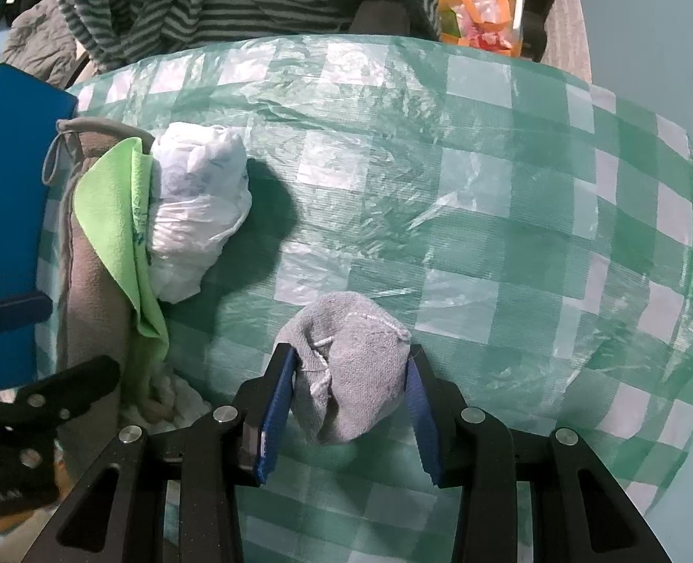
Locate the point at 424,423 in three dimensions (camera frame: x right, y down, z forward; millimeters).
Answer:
(22, 39, 82)

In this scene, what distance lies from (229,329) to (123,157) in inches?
4.01

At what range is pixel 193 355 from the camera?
169 mm

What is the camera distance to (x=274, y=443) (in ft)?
0.25

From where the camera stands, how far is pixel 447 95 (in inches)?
5.54

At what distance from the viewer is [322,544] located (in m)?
0.15

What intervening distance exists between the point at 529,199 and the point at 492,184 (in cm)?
2.0

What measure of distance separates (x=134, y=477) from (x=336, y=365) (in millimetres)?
72

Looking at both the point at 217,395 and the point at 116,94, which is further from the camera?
the point at 116,94

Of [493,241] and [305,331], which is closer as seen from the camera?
[305,331]

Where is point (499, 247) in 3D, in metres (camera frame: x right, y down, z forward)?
(0.070, -0.015, 0.137)

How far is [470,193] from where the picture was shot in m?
0.14

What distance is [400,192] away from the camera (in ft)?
0.48

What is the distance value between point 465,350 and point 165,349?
163mm

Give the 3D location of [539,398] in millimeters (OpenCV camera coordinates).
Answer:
(93, 58, 130)

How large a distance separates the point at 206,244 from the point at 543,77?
197 mm

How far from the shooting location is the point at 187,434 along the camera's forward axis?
2.58 inches

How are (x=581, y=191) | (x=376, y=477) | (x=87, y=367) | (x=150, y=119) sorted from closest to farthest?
(x=87, y=367) → (x=581, y=191) → (x=376, y=477) → (x=150, y=119)

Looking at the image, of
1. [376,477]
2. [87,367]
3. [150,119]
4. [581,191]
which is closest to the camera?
[87,367]

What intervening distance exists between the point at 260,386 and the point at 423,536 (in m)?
0.15

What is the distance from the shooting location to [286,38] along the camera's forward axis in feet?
0.52

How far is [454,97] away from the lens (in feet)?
0.46

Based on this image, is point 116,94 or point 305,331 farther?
point 116,94
